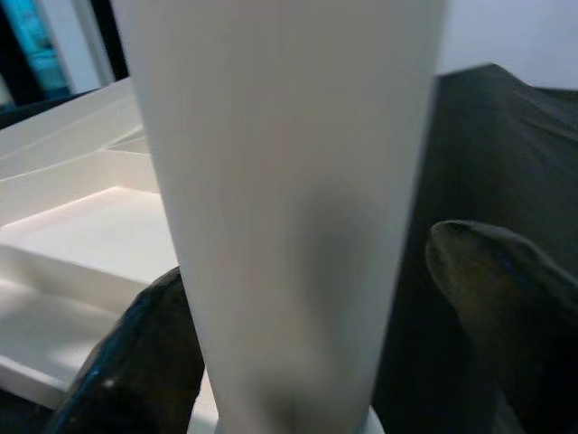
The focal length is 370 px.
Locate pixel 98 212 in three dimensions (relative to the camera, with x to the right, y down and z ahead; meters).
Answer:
(-0.132, -0.001, 0.250)

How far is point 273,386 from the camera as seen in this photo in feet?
0.207

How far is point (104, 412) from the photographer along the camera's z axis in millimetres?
55

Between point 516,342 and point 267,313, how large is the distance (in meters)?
0.046

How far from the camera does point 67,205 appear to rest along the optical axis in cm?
25.6

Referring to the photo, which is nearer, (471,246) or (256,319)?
(256,319)

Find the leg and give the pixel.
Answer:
(289, 199)

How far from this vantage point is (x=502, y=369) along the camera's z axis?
0.070 metres

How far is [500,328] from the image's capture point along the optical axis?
2.72 inches

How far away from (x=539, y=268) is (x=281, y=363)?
0.170 ft

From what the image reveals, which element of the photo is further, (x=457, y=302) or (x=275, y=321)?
(x=457, y=302)

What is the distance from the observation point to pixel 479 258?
7.8cm

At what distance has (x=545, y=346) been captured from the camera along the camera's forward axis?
61 millimetres

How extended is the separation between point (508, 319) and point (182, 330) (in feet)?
0.201

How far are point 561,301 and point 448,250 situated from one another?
0.092 feet

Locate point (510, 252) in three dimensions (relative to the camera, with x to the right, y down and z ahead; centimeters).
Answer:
(4.5, 0.8, 7.4)

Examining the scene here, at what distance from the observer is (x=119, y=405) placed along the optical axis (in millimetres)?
57
